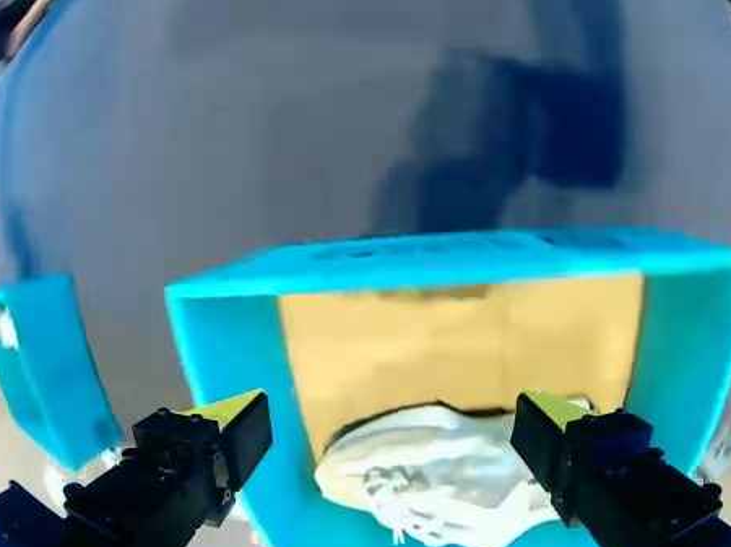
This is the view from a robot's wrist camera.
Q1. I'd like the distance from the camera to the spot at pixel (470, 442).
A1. Approx. 26 centimeters.

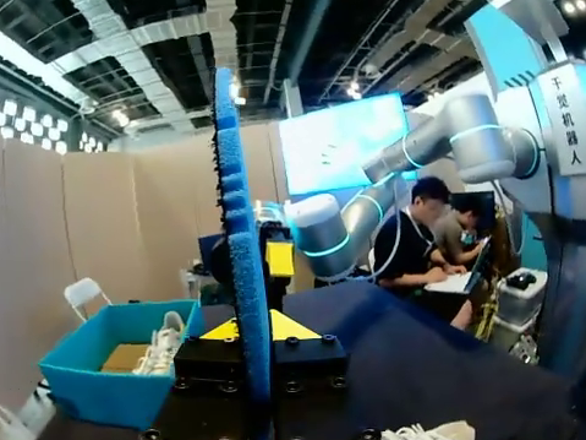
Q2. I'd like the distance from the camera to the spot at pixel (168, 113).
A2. Approx. 601 centimeters.

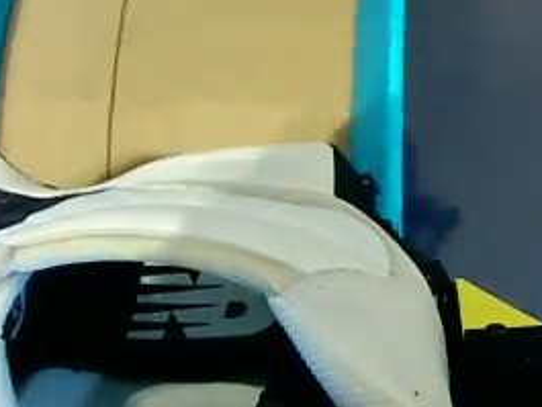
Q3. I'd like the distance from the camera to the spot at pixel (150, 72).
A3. Approx. 35 centimeters.

